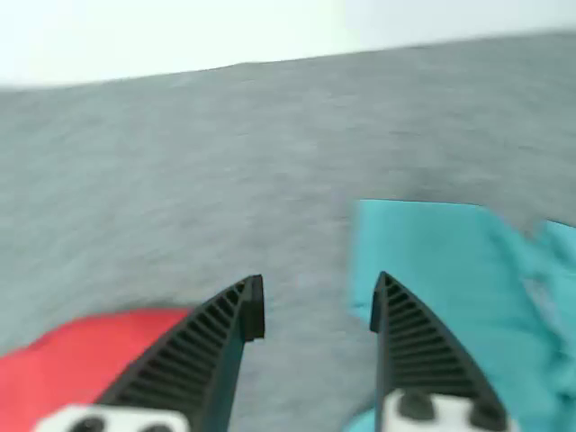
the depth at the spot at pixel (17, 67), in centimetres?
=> 45.9 centimetres
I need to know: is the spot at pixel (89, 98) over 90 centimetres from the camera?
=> no
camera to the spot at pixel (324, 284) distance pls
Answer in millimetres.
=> 354 millimetres
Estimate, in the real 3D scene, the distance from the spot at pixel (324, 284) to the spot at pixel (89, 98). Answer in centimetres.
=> 34.6 centimetres
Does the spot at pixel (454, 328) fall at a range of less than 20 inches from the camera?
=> yes
